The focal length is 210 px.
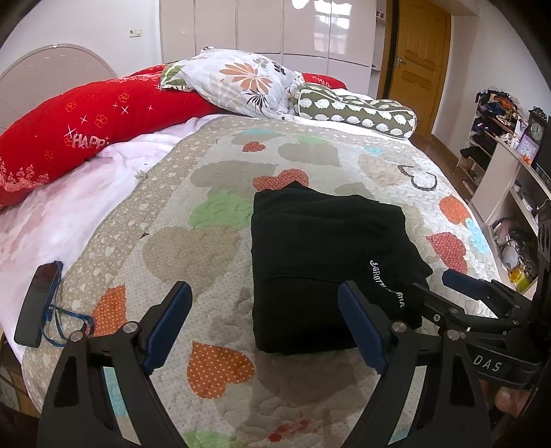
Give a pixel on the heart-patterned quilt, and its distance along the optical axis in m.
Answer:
(207, 193), 0.319 m

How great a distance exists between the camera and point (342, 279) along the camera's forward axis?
171 mm

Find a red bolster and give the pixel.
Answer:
[79, 131]

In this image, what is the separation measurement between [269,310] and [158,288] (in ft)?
0.436

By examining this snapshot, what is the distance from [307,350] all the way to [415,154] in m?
0.571

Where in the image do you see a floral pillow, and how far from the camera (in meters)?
(241, 79), 0.525 meters

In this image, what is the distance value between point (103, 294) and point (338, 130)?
64.0 cm

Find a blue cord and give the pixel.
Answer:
(56, 282)

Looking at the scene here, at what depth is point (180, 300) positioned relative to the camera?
0.096 meters

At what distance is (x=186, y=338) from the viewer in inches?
6.67

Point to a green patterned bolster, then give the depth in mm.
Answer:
[358,109], 525 mm

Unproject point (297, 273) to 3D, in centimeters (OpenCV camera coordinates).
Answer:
(2.7, 3.9, 16.9)

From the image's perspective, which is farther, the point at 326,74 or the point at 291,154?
the point at 326,74

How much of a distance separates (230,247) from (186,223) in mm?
77

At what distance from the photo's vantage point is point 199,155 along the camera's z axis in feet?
1.317

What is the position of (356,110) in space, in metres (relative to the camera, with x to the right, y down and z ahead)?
(0.273, -0.345, 0.527)

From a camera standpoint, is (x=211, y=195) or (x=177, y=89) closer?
(x=211, y=195)

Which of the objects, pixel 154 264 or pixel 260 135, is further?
pixel 260 135

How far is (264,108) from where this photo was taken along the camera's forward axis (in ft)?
1.811

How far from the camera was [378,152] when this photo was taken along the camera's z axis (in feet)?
1.458

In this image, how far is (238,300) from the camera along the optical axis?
0.201 m

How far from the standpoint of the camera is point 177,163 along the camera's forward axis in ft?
1.264
